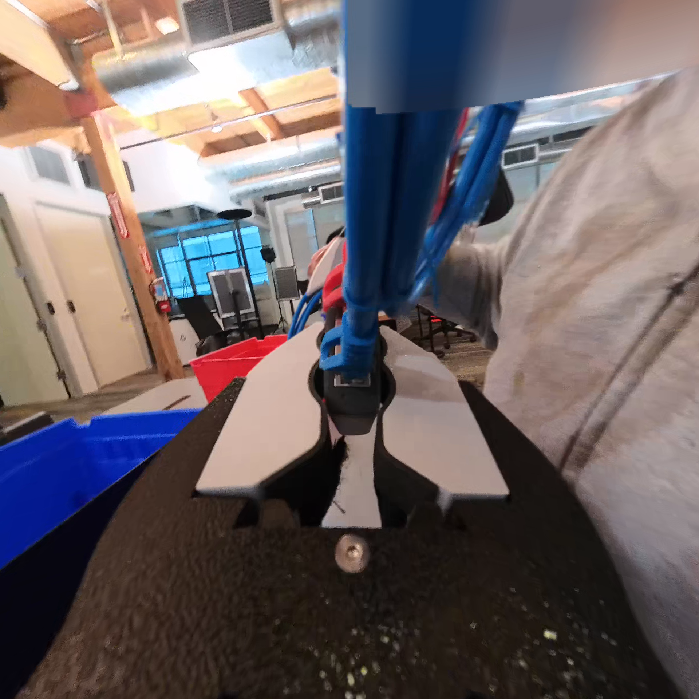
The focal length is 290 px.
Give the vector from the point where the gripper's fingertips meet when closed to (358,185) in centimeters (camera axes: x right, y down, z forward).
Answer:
(0.1, -1.9, -9.4)

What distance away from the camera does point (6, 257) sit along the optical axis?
3309mm

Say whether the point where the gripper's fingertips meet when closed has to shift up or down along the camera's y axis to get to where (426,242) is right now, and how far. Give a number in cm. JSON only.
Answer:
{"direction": "up", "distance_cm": 2.0}

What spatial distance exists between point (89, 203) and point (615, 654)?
5.857 m

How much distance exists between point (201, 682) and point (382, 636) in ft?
0.078

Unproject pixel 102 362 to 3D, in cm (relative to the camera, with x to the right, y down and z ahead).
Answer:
(-344.8, 18.5, 409.3)

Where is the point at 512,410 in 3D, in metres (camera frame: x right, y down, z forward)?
(0.114, 0.043, 0.205)

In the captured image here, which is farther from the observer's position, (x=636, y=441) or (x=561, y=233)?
(x=561, y=233)

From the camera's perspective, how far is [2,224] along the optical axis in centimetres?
325.5

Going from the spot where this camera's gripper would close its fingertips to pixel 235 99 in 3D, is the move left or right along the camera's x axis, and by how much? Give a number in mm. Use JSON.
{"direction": "left", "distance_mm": 1315}

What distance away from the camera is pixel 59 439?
314 mm

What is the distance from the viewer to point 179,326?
14.533 feet

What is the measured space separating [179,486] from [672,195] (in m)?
0.231

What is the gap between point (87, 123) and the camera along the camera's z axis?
2.936m

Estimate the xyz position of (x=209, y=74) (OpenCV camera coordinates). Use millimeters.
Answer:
(-1072, -2098, 2240)

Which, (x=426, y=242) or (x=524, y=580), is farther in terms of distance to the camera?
(x=426, y=242)

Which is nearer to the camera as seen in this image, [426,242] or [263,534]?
[263,534]

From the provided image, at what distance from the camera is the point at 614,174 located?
170mm

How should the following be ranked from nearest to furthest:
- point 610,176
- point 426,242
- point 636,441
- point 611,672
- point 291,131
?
point 611,672, point 426,242, point 636,441, point 610,176, point 291,131

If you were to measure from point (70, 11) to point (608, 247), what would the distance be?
14.297 ft

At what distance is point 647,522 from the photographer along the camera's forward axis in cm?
10.8

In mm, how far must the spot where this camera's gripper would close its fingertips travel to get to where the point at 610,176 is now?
181

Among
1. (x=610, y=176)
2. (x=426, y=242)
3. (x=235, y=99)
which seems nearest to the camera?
(x=426, y=242)

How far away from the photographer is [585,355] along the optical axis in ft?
0.499

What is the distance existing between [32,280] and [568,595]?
5070 mm

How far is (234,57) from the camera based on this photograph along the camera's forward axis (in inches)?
82.85

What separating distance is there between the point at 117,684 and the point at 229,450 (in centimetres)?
3.8
